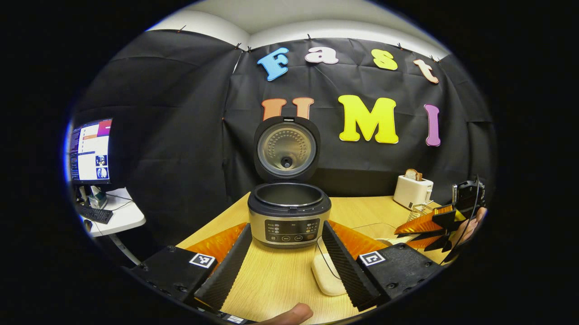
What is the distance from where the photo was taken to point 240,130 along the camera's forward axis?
82.5 centimetres

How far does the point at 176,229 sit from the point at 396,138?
1443mm

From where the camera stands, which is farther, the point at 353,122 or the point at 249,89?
the point at 249,89

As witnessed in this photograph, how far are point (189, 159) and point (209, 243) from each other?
31.87 inches

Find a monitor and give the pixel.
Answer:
[90, 151]

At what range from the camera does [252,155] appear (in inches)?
32.57

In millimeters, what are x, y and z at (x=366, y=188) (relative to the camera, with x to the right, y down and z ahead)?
(448, 165, 728)

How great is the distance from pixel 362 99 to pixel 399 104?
236 millimetres

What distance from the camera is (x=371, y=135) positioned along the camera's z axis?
65.5cm

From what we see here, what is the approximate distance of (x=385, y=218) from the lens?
448 mm

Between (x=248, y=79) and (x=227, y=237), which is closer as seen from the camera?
(x=227, y=237)

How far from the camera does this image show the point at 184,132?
659 mm

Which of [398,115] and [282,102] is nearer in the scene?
[398,115]

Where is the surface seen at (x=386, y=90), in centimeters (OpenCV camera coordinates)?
(56.4, -48.4, 57.6)

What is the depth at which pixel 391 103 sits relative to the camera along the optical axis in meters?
0.577

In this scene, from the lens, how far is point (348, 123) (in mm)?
687

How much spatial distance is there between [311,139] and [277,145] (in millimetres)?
112

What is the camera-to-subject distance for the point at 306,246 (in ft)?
0.972

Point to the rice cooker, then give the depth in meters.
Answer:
[289, 216], 0.271 meters
